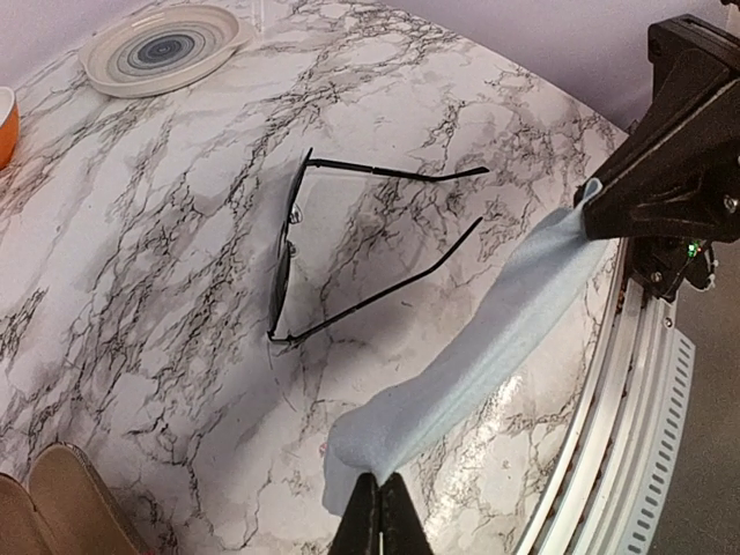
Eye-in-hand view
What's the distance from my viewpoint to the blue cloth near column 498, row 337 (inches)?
About 4.1 inches.
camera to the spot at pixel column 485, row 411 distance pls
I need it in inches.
9.7 inches.
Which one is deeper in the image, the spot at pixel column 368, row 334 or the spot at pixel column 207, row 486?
The spot at pixel column 368, row 334 is farther.
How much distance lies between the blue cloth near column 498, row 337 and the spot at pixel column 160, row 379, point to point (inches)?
It comes to 8.4 inches.
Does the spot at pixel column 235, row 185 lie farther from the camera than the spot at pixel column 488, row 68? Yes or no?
No.
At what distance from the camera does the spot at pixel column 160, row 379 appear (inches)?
About 8.7 inches.
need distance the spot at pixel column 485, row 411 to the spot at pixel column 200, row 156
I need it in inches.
Best guess: 11.8 inches.
